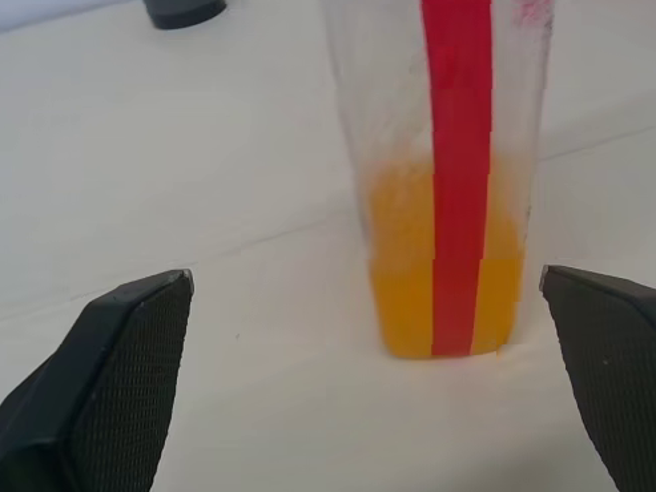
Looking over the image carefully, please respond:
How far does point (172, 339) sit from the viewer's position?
0.091m

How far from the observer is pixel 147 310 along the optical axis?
8.1 centimetres

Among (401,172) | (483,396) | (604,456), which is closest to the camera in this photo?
(604,456)

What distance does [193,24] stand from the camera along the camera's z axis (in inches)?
16.04

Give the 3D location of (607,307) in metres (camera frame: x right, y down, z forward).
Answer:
(0.044, 0.010, 0.082)

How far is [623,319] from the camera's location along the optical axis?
0.078 meters

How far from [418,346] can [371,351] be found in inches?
0.63

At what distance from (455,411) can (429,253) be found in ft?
0.156

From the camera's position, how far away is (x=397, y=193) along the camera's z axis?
0.394 ft

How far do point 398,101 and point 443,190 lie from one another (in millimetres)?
23

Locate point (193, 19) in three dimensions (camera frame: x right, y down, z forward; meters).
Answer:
(-0.104, -0.176, 0.405)

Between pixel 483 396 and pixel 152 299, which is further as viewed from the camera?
pixel 483 396

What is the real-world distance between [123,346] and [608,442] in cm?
7.3

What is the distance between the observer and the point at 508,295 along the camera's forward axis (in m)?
0.143

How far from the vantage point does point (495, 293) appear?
140 mm

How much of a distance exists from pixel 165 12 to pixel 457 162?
361 mm

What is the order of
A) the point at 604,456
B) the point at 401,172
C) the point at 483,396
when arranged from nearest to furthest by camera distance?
the point at 604,456
the point at 401,172
the point at 483,396

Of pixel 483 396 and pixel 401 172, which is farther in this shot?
pixel 483 396

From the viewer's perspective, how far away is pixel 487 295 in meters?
0.140

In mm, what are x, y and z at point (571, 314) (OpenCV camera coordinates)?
(43, 12, 93)

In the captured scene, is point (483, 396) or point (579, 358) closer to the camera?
point (579, 358)

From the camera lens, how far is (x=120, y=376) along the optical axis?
69 mm
